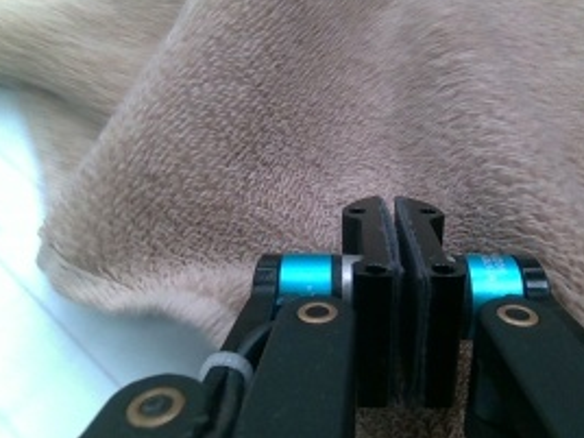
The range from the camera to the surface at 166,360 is 9.1 cm.
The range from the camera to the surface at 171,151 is 11.5 cm.
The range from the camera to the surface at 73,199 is 10.5 cm.
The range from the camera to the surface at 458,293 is 7.5 cm.
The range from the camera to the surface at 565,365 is 5.8 cm.
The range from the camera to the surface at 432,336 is 7.6 cm.
